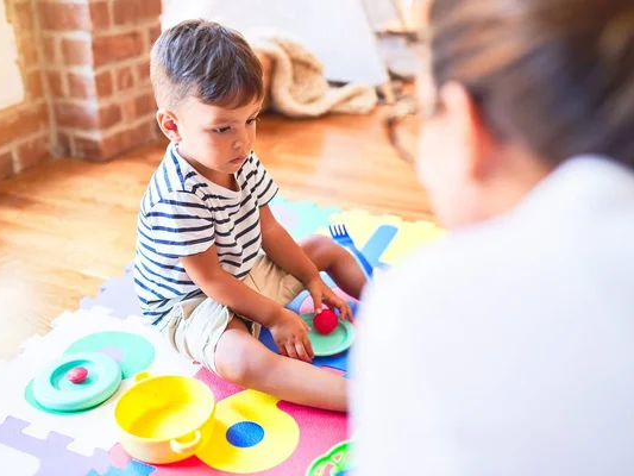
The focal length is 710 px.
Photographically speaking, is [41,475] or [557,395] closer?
[557,395]

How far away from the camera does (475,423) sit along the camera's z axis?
1.29ft

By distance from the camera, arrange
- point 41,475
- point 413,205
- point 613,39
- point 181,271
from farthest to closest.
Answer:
1. point 413,205
2. point 181,271
3. point 41,475
4. point 613,39

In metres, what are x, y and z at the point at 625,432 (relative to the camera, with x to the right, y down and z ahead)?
(0.17, 0.11, 0.39)

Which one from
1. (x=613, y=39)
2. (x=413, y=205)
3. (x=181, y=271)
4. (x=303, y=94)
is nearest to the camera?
(x=613, y=39)

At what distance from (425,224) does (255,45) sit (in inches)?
37.4

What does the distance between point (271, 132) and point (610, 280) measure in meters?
1.83

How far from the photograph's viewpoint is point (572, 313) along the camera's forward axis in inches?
14.5

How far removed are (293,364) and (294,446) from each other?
117 millimetres

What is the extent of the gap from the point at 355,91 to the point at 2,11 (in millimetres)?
1128

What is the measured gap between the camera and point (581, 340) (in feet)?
1.22

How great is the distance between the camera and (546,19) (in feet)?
1.23

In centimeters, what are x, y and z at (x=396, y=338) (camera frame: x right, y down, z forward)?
(5, 6, 40)

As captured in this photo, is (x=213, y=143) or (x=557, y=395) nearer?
(x=557, y=395)

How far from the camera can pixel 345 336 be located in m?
1.16

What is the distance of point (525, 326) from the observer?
38cm

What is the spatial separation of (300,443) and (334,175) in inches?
39.3

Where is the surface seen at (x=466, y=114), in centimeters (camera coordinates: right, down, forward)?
(9, -8, 45)

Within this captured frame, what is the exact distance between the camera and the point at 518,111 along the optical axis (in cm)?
41

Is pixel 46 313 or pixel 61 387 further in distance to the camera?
pixel 46 313

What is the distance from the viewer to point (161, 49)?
103 centimetres

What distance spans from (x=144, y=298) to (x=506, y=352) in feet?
2.69

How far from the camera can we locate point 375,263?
4.55ft
